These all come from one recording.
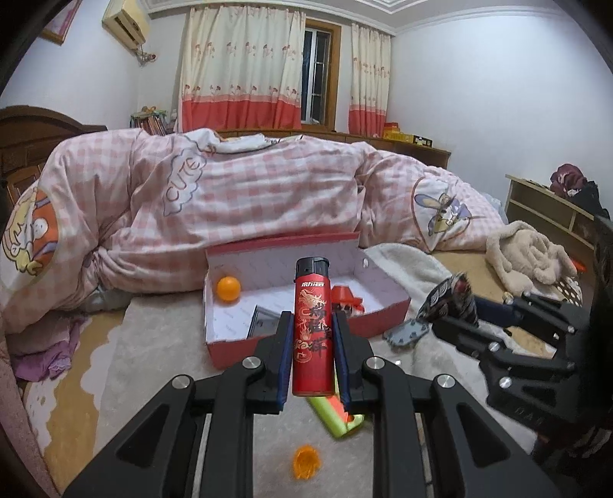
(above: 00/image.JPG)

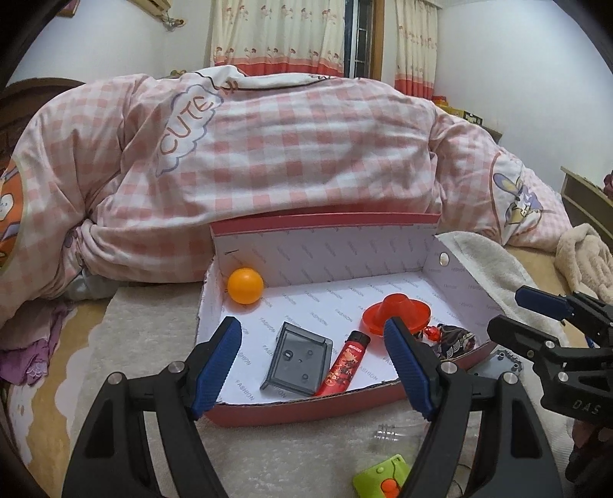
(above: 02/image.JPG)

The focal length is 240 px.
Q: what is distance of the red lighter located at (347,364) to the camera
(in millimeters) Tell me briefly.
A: About 179mm.
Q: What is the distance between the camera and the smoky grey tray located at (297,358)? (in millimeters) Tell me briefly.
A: 187mm.
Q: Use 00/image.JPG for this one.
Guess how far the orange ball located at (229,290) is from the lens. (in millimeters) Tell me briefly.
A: Somewhere near 352mm.
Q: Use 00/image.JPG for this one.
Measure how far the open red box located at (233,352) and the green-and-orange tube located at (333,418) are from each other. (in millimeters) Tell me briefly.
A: That's roughly 130mm.
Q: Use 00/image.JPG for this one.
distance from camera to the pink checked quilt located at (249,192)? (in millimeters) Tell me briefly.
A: 371mm.
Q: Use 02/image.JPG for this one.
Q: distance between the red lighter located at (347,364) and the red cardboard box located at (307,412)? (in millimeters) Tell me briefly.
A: Roughly 58mm in a straight line.
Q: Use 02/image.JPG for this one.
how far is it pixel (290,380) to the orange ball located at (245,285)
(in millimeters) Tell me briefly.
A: 107mm
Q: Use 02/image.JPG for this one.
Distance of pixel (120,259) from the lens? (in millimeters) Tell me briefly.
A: Roughly 206mm from the viewpoint.
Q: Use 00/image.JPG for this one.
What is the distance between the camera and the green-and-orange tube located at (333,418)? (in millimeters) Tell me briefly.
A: Looks like 189mm.
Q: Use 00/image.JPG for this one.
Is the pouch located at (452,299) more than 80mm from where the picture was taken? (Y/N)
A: Y
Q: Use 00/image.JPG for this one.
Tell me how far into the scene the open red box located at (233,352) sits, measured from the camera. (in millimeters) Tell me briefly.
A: That's 239mm.
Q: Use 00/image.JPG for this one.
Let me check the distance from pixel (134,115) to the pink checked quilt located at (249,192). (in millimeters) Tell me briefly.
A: They're about 2421mm apart.
